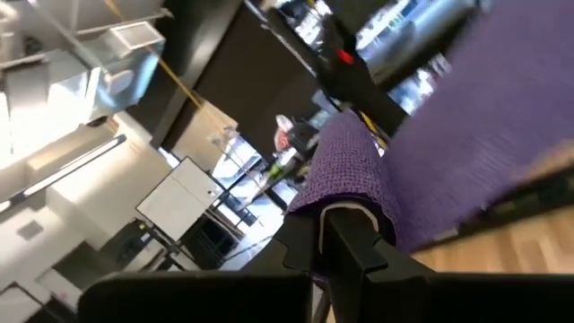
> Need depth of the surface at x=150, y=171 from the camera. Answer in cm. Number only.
450.0
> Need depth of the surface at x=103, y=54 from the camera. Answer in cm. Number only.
292.7
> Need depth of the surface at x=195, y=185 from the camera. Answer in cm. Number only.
443.3
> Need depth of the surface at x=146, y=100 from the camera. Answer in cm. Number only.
428.5
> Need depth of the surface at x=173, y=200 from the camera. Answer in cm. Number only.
435.0
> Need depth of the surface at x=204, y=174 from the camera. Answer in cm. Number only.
447.9
